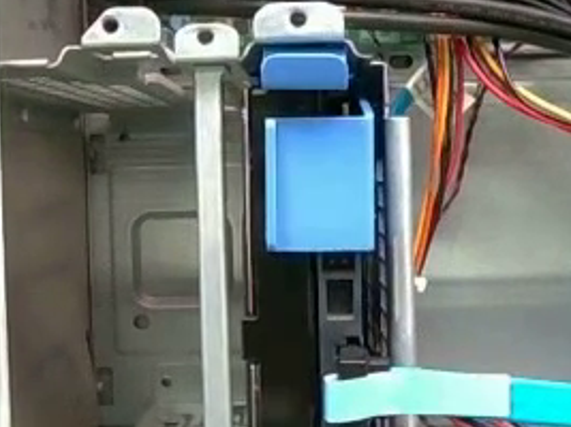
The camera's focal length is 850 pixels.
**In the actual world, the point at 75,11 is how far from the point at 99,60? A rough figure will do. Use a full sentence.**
The estimated distance from the point at 99,60 to the point at 75,11 is 13 centimeters.

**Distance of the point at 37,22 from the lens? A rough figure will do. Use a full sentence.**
Measured from the camera, the point at 37,22 is 26 centimeters away.

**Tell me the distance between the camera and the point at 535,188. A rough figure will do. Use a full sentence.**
Measured from the camera, the point at 535,188 is 32 centimeters away.

